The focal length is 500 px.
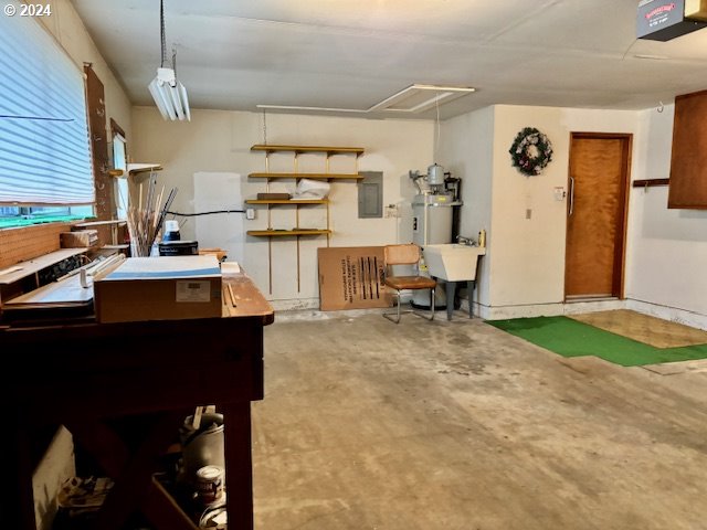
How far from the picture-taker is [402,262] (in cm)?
573

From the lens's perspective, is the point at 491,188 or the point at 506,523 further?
the point at 491,188

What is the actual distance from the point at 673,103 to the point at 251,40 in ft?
14.9

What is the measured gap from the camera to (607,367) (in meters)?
4.02

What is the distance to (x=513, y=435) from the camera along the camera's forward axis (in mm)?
2869

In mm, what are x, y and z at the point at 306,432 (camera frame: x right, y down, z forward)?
(-275, 979, 2908)

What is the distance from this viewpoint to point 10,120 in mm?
1644

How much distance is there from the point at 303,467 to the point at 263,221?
3781 millimetres

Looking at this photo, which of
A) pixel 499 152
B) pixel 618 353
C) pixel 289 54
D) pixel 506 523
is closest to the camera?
pixel 506 523

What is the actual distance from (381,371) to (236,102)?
3163 millimetres

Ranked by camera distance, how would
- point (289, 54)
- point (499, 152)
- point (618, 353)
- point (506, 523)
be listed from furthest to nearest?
1. point (499, 152)
2. point (618, 353)
3. point (289, 54)
4. point (506, 523)

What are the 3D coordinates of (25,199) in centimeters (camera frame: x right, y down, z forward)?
(-115, -23, 174)

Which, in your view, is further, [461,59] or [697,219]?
[697,219]

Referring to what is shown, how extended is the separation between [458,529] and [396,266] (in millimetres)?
4412

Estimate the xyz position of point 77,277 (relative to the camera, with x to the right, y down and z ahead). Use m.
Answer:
(-0.95, 0.04, 1.71)

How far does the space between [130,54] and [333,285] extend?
3335mm

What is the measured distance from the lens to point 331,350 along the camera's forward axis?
4520 mm

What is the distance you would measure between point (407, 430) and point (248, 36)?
2.61m

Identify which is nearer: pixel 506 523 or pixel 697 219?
pixel 506 523

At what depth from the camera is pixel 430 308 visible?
598 cm

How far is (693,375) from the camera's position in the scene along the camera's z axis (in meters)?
3.80

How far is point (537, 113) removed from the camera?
5.46 metres

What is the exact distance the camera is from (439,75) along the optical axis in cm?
412
